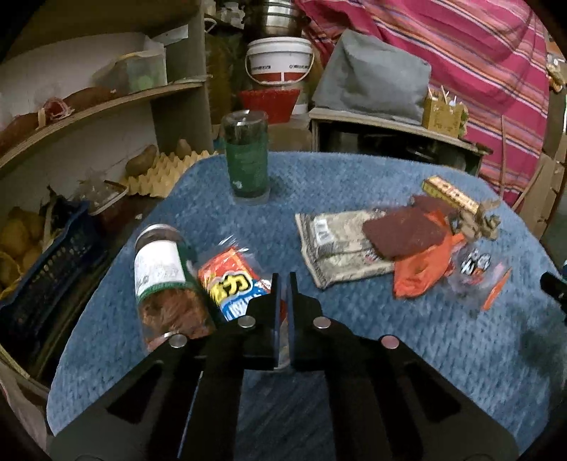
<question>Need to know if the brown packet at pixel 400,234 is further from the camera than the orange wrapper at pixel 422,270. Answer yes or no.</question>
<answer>Yes.</answer>
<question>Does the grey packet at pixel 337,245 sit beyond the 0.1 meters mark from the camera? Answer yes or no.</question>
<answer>Yes.</answer>
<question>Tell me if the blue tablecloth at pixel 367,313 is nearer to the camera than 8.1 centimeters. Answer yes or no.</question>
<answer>No.</answer>
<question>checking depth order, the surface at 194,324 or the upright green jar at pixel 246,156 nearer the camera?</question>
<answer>The surface at 194,324.</answer>
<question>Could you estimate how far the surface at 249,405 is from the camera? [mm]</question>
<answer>111 millimeters.</answer>
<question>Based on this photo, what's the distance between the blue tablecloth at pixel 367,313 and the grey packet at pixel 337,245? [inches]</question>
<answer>3.2 inches.</answer>
